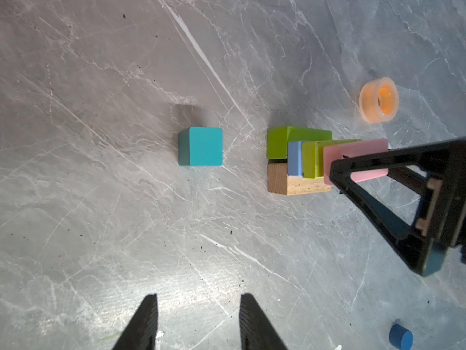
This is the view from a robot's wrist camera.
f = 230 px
How far is the lime green brick at (283, 135) beyond where the jaws currently end, along the gripper axis (meters)? Leave out the unit.
0.154
Along the gripper's pointing direction, would the teal cube lie beyond a 0.051 m advance? Reply YES or NO.
YES
Is the lime green brick at (283, 135) located on the left relative to the gripper in this image? Reply YES or NO.
NO
Find the gripper displacement, left-right and up-down in the camera view, that aligns it with the teal cube. [meters] Leave out the unit. Positive means left and up.
-0.002, 0.030
My hand camera: how far up or down to the lime green brick at (283, 135) from my aim (meters)? Leave out the unit. Count up as positive.
0.022
